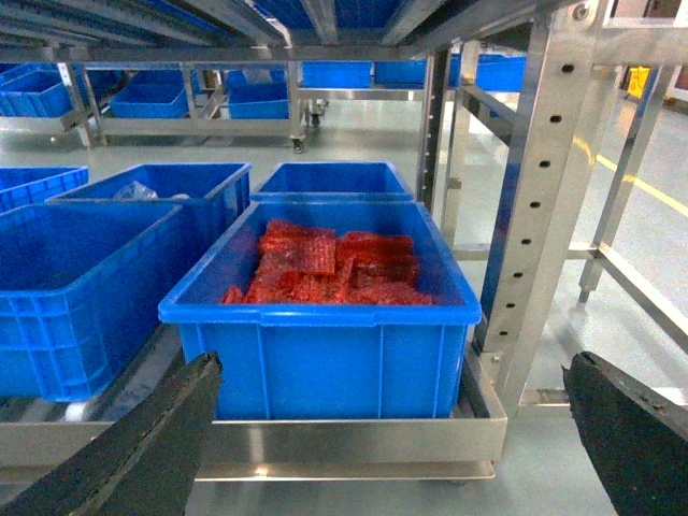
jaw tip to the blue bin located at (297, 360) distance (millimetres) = 398
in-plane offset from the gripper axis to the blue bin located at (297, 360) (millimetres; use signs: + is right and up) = -74, -263
